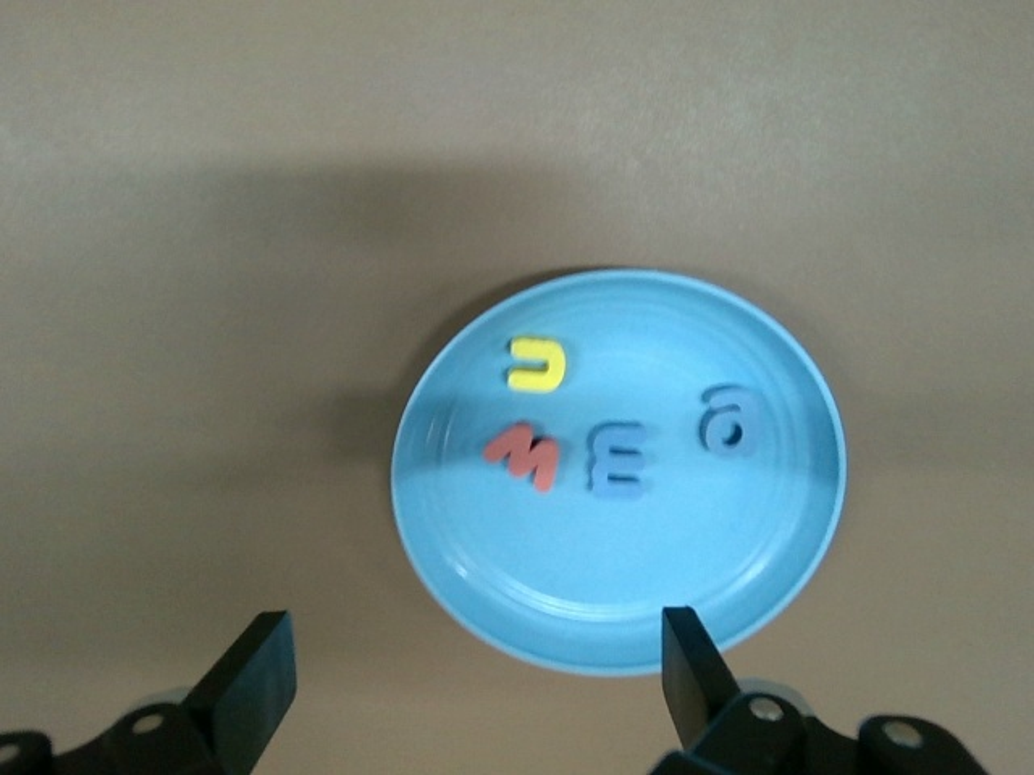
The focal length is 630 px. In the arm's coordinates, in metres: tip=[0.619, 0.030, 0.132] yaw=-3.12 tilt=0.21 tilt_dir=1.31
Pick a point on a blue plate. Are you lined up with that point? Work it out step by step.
Blue plate: pixel (676, 420)
Where the gripper would land: (510, 434)
Gap right in the image ≈ 0.075 m
Gap up in the image ≈ 0.005 m
Image right, in the arm's axes = (cos(yaw), sin(yaw)) = (cos(-3.12), sin(-3.12)) = (-1.000, -0.022)
Image up, in the arm's axes = (-sin(yaw), cos(yaw)) = (0.022, -1.000)
Move = gap right × image right + gap up × image up = 0.075 × (-1.000, -0.022) + 0.005 × (0.022, -1.000) = (-0.075, -0.007) m
Target = tip + move = (0.619, 0.030) + (-0.075, -0.007) = (0.544, 0.023) m
Length of the move = √((-0.075)² + (-0.007)²) = 0.075 m
Lined up (within 0.02 m)? 0.075 ≥ 0.02, so no
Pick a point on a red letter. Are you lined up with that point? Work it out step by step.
Red letter: pixel (529, 459)
Where the gripper would land: (510, 434)
Gap right in the image ≈ 0.009 m
Gap up in the image ≈ -0.011 m
Image right, in the arm's axes = (cos(yaw), sin(yaw)) = (cos(-3.12), sin(-3.12)) = (-1.000, -0.022)
Image up, in the arm's axes = (-sin(yaw), cos(yaw)) = (0.022, -1.000)
Move = gap right × image right + gap up × image up = 0.009 × (-1.000, -0.022) + (-0.011) × (0.022, -1.000) = (-0.009, 0.011) m
Target = tip + move = (0.619, 0.030) + (-0.009, 0.011) = (0.610, 0.041) m
Length of the move = √((-0.009)² + 0.011²) = 0.014 m
Lined up (within 0.02 m)? 0.014 < 0.02, so yes
